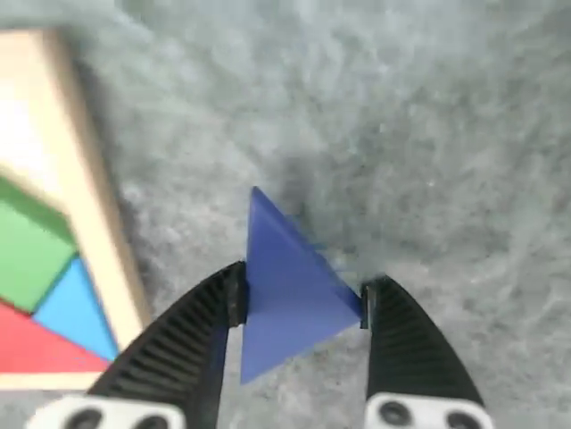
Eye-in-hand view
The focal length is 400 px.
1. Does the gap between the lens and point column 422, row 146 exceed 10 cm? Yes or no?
Yes
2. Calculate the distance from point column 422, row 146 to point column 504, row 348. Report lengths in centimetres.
9.1 cm
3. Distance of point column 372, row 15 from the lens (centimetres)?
10.2 cm
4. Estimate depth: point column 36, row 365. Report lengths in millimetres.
155 mm
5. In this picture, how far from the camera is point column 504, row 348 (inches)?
6.1 in
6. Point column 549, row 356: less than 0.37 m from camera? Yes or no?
Yes
